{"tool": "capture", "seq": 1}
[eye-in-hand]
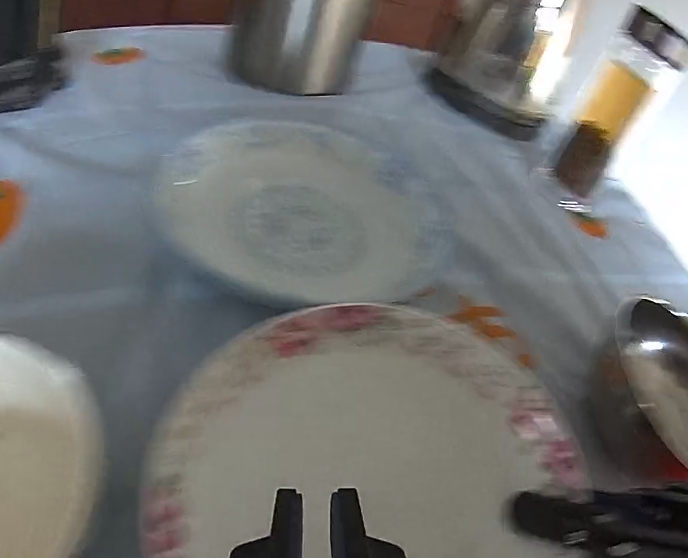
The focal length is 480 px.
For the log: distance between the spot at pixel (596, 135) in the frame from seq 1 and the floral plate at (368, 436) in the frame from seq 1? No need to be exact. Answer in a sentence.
They're about 36 centimeters apart.
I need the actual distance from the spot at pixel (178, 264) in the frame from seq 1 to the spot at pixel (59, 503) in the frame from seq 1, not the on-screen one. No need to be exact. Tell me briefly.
14 centimeters
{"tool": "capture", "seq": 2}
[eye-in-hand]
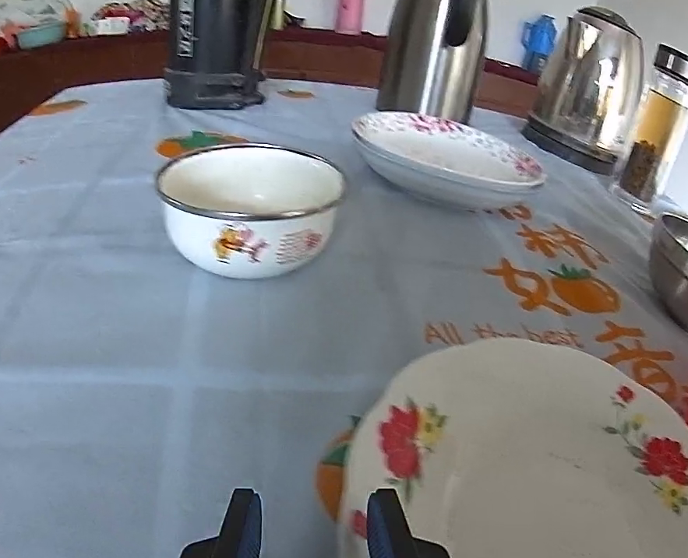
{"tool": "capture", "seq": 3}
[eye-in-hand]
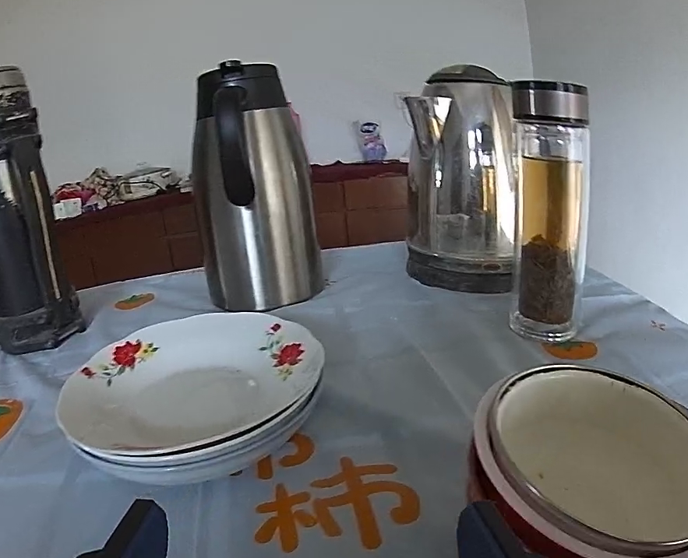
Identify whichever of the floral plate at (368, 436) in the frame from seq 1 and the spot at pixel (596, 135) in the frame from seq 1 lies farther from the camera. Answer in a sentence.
It's the spot at pixel (596, 135) in the frame from seq 1.
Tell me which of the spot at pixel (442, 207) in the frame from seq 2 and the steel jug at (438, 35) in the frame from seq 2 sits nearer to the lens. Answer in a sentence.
That would be the spot at pixel (442, 207) in the frame from seq 2.
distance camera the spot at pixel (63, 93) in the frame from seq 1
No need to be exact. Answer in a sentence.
The camera is 36 centimeters from the spot at pixel (63, 93) in the frame from seq 1.
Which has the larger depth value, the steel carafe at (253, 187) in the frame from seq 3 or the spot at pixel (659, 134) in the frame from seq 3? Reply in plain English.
Looks like the spot at pixel (659, 134) in the frame from seq 3.
